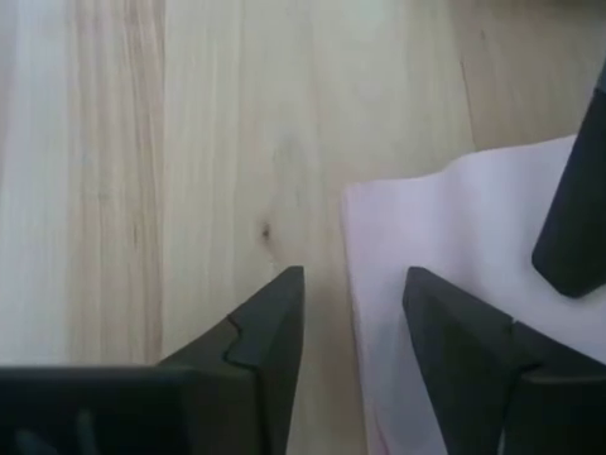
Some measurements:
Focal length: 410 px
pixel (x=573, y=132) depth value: 12 centimetres
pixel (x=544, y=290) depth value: 11 centimetres
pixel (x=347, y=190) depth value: 12 centimetres
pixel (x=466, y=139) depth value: 12 centimetres
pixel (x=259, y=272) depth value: 11 centimetres
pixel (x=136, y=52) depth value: 13 centimetres
